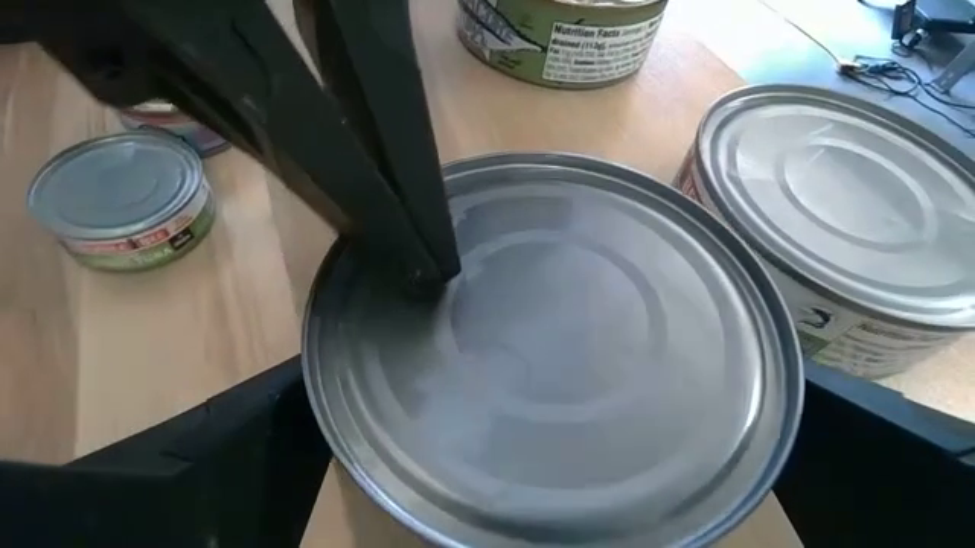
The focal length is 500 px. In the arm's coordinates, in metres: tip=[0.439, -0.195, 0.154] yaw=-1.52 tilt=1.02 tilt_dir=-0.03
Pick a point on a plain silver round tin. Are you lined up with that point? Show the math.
Plain silver round tin: at (549, 343)
Where the gripper would land if lowered straight down: (544, 359)
Error right in the picture ≈ -0.003 m
Error up in the picture ≈ -0.007 m (measured parallel to the ground, though from here the point appears above the landing spot)
Picture right, in the arm's axes = (cos(yaw), sin(yaw)) = (cos(-1.52), sin(-1.52)) = (0.051, -0.999)
Picture up, in the arm's axes = (-sin(yaw), cos(yaw)) = (0.999, 0.051)
Move = error right · picture right + error up · picture up = -0.003 · (0.051, -0.999) + (-0.007) · (0.999, 0.051) = (-0.007, 0.003) m
Target = tip + move = (0.439, -0.195) + (-0.007, 0.003) = (0.432, -0.192) m
Length of the move = √((-0.007)² + 0.003²) = 0.008 m
Lined up (within 0.02 m)? 0.008 < 0.02, so yes
